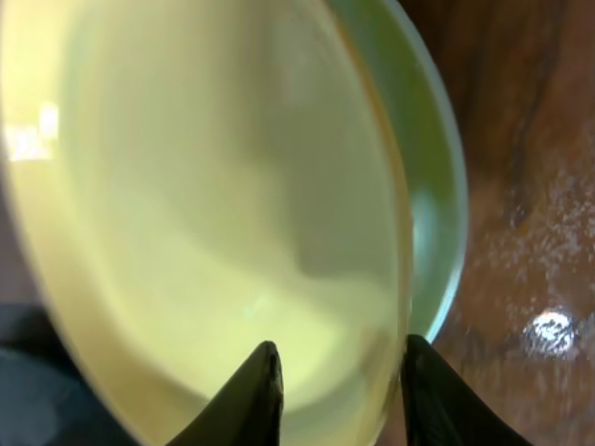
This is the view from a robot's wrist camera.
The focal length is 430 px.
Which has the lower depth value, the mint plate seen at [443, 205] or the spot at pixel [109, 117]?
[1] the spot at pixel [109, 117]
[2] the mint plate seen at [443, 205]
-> [2] the mint plate seen at [443, 205]
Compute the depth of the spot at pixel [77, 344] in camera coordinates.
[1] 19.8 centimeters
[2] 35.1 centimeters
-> [1] 19.8 centimeters
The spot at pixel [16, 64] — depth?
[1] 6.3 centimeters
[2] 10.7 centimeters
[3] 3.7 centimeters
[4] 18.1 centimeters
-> [4] 18.1 centimeters
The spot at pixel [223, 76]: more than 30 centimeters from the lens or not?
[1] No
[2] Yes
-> [1] No
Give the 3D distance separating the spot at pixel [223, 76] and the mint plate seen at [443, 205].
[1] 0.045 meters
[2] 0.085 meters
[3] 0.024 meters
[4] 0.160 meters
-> [2] 0.085 meters
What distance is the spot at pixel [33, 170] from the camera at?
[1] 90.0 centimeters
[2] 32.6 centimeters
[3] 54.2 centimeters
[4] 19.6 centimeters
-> [4] 19.6 centimeters
